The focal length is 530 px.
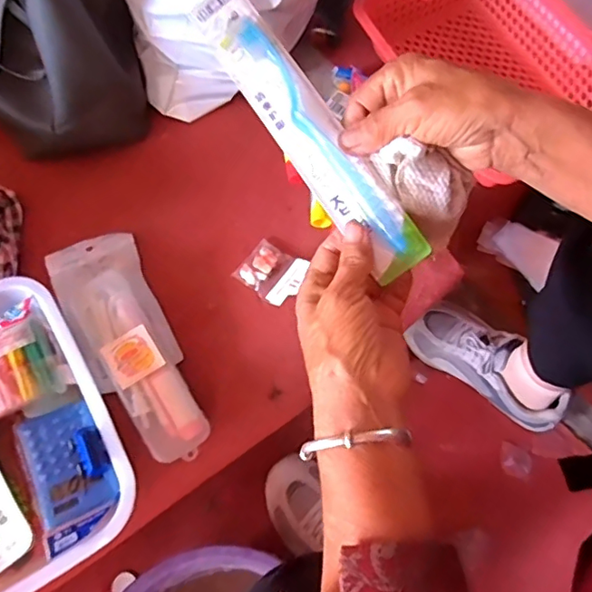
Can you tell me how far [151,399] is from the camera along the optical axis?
57.3 cm

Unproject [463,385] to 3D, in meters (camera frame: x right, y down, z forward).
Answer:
(0.237, 0.126, 0.743)

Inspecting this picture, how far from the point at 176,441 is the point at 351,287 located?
13.41 inches

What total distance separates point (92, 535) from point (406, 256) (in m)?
0.39

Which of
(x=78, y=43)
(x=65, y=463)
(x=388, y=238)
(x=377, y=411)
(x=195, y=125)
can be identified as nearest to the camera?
(x=377, y=411)

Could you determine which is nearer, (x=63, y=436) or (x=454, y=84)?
(x=454, y=84)

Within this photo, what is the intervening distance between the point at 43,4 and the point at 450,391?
684 mm

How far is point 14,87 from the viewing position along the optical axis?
2.044ft

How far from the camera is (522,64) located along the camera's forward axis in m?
0.71

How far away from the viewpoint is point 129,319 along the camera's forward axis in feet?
1.93

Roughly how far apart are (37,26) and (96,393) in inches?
15.79

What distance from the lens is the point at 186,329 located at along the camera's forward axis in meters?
0.62

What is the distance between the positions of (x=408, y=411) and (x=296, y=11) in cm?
54.6

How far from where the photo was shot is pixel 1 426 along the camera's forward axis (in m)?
0.54

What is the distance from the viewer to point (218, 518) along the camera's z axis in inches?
29.02

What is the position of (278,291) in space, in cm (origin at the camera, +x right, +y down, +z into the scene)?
(-1.9, -0.6, 60.3)

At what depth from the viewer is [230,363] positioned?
24.47 inches

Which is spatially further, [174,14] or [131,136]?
[131,136]

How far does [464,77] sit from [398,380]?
0.586 ft

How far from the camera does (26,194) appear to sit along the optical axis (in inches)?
27.87

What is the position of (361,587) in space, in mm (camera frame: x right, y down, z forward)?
(31, 135, 252)

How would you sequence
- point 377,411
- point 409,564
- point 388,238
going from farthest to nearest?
point 388,238 → point 377,411 → point 409,564

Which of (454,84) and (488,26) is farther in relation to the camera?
(488,26)
